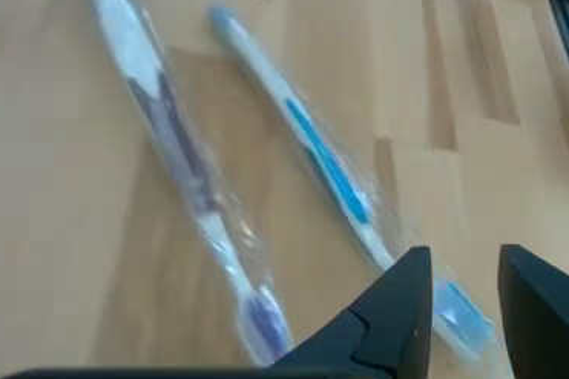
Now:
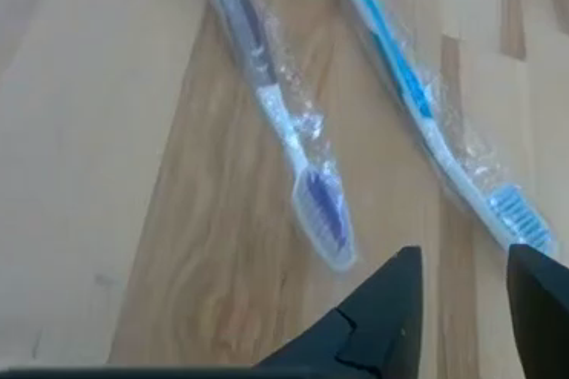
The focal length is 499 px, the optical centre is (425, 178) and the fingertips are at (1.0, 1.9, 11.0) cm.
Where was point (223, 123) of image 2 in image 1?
[164, 261]
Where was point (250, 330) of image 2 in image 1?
out of view
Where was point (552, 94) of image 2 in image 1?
[485, 180]
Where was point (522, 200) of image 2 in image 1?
[460, 294]
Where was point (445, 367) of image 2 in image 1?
out of view
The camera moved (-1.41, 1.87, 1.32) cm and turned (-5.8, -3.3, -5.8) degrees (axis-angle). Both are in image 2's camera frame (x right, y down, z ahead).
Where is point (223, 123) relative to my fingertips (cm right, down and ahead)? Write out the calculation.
Same point in image 1: (164, 261)
Lens distortion: small
Without the rotation = (164, 261) rotated by (5.8, 3.3, 5.8) degrees = (197, 184)
Parallax in y = 184 - 123 = 61 px
Pixels from centre = 184 - 178 = 6 px
Depth = (focal length * move down - pixels from centre * move ahead) / parallax = (499 * 1.87 - 6 * 1.32) / 61 = (933.13 - 7.92) / 61 = 925.21 / 61 = 15.2 cm
Right of the camera = (x - centre x) * depth / focal length = (223 - 425) * 15.2 / 499 = -6.2 cm
Down from the camera = (y - centre y) * depth / focal length = (123 - 178) * 15.2 / 499 = -1.7 cm
From the fingertips = (right, down, depth) - fingertips = (-6.2, -1.7, 15.2) - (1.0, 1.9, 11.0) = (-7.2, -3.6, 4.2) cm
Between the fingers? no
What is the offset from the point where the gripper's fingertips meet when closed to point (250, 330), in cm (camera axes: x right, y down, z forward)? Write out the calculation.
Same point in image 1: out of view, so can't triangulate
Estimated depth: about 13.7 cm
Right of the camera = (x - centre x) * depth / focal length = (250 - 425) * 13.7 / 499 = -4.8 cm
Down from the camera = (y - centre y) * depth / focal length = (330 - 178) * 13.7 / 499 = 4.2 cm
From the fingertips = (right, down, depth) - fingertips = (-4.8, 4.2, 13.7) - (1.0, 1.9, 11.0) = (-5.8, 2.3, 2.7) cm
Between the fingers? no
